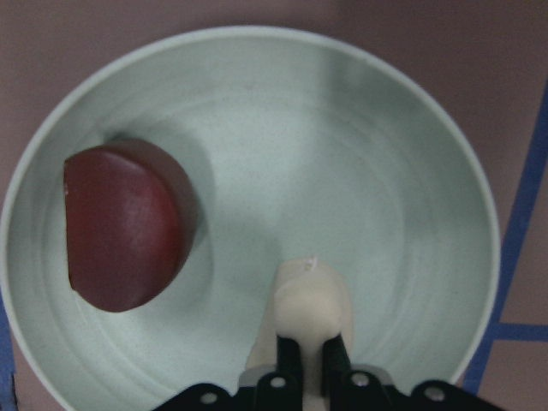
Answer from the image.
**Camera distance of the surface at x=77, y=156? [inches]**
5 inches

**What is the distance between the camera and the surface at x=356, y=187? [inches]**
7 inches

**the depth at the surface at x=402, y=17? [inches]**
6 inches

